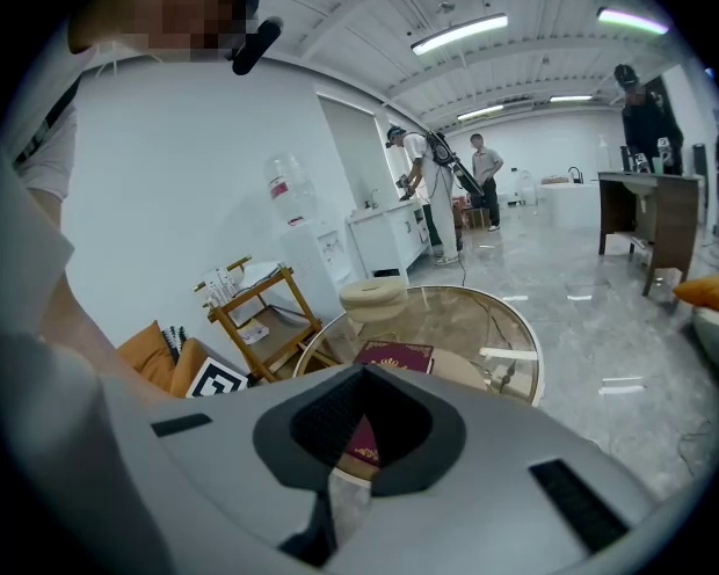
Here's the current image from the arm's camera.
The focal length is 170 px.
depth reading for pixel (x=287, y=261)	1.33m.
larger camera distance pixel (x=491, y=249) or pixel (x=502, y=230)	Pixel (x=502, y=230).
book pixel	(x=393, y=358)
